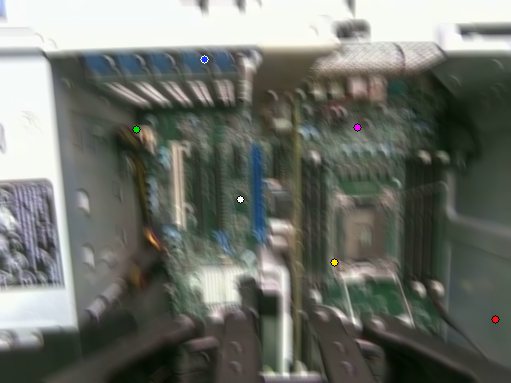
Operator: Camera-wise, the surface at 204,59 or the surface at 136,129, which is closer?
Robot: The surface at 204,59
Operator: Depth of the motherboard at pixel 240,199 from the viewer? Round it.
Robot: 33 centimetres
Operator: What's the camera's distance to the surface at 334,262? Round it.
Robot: 35 centimetres
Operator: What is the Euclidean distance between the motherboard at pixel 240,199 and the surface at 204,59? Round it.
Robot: 16 centimetres
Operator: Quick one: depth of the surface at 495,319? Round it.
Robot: 28 centimetres
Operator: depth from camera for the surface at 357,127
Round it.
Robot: 33 centimetres
